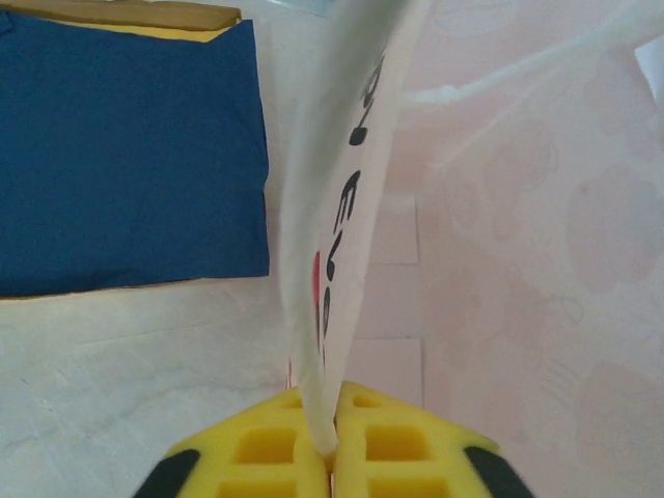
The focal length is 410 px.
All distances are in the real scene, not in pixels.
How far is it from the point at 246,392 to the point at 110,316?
0.386 feet

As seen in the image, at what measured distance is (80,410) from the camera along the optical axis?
290 mm

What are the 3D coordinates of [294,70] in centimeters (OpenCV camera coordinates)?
(-3.0, -16.7, 37.7)

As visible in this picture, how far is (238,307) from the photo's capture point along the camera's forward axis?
32.6 centimetres

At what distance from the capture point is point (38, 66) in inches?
11.45

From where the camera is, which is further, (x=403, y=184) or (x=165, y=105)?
(x=403, y=184)

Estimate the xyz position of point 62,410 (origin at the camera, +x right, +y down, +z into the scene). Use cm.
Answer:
(-18.8, 11.4, 28.7)

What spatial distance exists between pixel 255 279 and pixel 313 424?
0.268 metres

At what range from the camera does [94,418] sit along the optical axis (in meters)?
0.290

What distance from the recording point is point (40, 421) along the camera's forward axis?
0.929 feet

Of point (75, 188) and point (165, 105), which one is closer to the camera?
point (75, 188)

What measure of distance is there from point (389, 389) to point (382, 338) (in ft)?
0.139

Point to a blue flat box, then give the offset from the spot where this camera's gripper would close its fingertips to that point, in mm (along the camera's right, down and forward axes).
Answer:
(125, 156), offset (-147, -104, 202)

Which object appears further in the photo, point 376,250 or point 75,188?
point 376,250

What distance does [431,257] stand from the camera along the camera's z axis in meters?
0.365

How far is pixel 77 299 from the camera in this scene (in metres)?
0.302

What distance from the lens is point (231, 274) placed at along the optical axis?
271 millimetres

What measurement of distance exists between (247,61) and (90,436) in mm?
296
